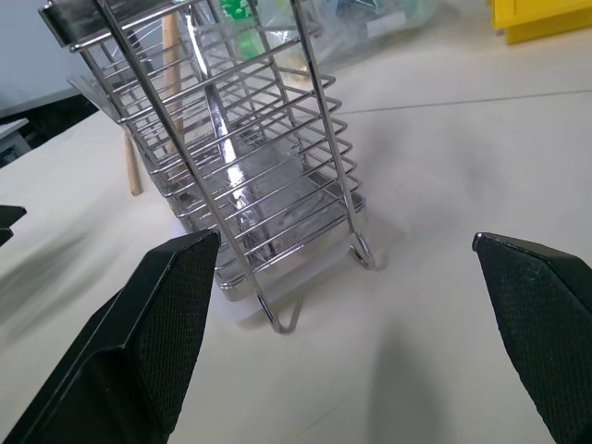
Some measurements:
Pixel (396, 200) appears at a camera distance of 8.5 inches.
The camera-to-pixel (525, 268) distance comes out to 3.0 inches.
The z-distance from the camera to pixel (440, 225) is 7.4 inches.
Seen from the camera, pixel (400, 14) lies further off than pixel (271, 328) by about 9.0 inches.
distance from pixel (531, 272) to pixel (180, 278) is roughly 2.9 inches
